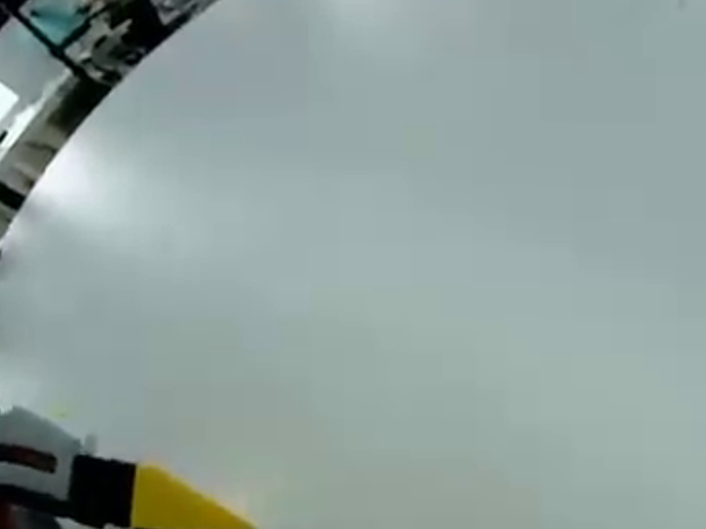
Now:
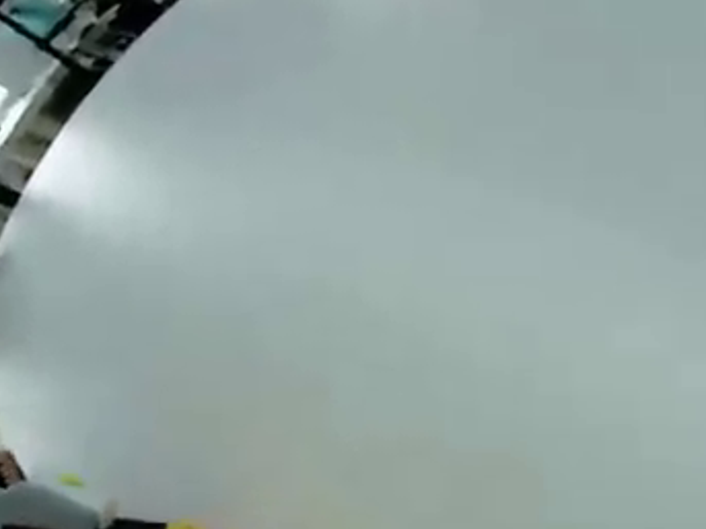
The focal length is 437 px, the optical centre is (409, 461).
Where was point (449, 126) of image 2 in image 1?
[412, 142]
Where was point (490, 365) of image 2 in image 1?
[434, 335]
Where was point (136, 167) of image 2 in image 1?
[137, 177]
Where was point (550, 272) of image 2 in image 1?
[489, 258]
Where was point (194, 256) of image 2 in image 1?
[186, 254]
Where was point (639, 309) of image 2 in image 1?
[568, 285]
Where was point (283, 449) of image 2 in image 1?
[252, 414]
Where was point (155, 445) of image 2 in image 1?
[138, 418]
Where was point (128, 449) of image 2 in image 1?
[114, 424]
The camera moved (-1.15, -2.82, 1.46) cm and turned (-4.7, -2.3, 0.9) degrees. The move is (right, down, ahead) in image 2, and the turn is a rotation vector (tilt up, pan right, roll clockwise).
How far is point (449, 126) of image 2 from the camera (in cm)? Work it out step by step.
Match in image 1: (412, 142)
Lens distortion: too large to triangulate
Depth by eye ≈ 14.7 cm
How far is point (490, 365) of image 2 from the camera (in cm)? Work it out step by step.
Match in image 1: (434, 335)
Lens distortion: small
Without the rotation = (434, 335) rotated by (4.7, 2.3, -0.9) degrees = (450, 294)
Disparity in y = 294 - 365 = -71 px
Pixels from centre = 294 - 461 = -167 px
Depth = (focal length · move down - pixels from centre · move ahead) / disparity = (437 · (-2.82) - (-167) · 1.46) / (-71) = (-1232.34 - (-243.82)) / (-71) = -988.52 / (-71) = 13.9 cm
